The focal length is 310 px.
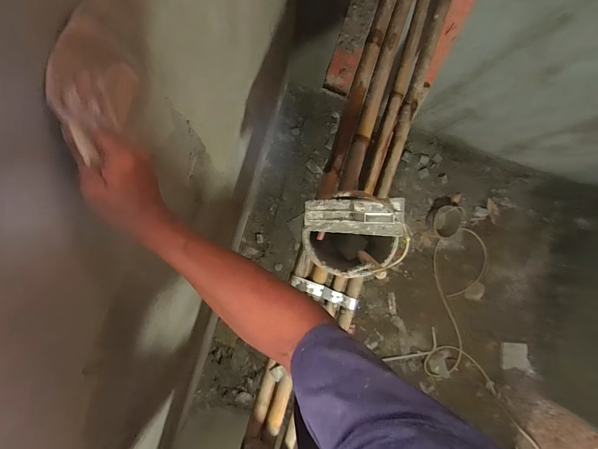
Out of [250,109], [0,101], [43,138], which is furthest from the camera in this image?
[250,109]

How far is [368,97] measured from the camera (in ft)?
3.427

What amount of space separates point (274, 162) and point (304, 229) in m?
1.593

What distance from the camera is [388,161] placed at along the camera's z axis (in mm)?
1055

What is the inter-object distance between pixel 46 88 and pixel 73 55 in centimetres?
4.2

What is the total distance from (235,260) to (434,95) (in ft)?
6.094

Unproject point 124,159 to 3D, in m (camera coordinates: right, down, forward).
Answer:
(-0.172, -0.064, 0.305)

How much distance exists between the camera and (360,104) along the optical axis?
104.8cm

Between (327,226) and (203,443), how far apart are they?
1.760m

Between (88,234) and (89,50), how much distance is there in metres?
0.212

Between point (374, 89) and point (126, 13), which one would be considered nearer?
point (126, 13)

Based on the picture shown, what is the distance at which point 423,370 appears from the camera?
7.753 ft

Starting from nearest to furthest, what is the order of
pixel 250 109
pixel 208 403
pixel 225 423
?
pixel 250 109 → pixel 225 423 → pixel 208 403

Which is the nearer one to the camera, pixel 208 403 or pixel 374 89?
pixel 374 89

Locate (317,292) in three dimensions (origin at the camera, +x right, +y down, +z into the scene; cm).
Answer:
(6.3, 23.2, 105.0)

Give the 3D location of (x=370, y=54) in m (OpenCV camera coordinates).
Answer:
(0.239, -0.568, 1.035)

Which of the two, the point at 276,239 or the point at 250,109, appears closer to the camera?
the point at 250,109

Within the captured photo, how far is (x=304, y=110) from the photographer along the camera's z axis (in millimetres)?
2336

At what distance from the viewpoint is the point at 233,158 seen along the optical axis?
1.169 meters

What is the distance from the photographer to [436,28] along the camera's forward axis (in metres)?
1.032

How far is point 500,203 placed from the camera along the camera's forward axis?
2.246 m

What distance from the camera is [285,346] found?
13.60 inches

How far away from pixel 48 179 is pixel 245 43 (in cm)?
68.8
